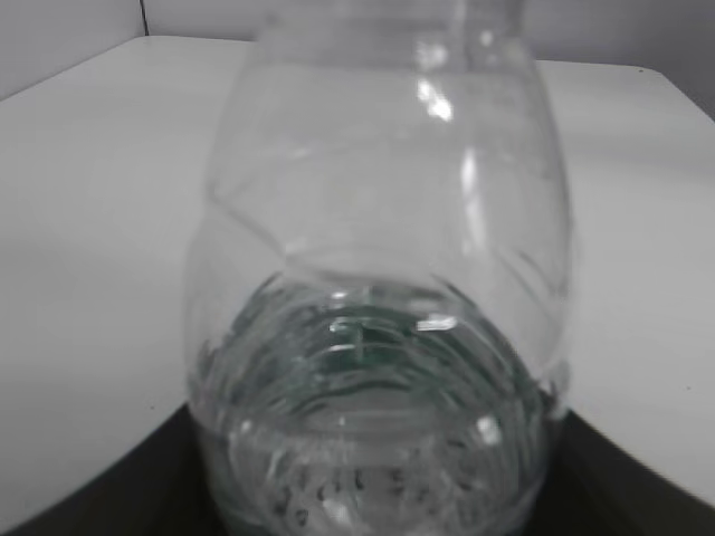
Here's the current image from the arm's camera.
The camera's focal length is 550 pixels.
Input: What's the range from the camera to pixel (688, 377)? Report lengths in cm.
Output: 22.8
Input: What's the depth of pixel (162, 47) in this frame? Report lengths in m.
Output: 0.612
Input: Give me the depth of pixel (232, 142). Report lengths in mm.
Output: 405
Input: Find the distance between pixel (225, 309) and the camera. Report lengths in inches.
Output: 10.2
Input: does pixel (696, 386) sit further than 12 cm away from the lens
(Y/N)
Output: Y
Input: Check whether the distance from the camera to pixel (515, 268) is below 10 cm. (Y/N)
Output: N
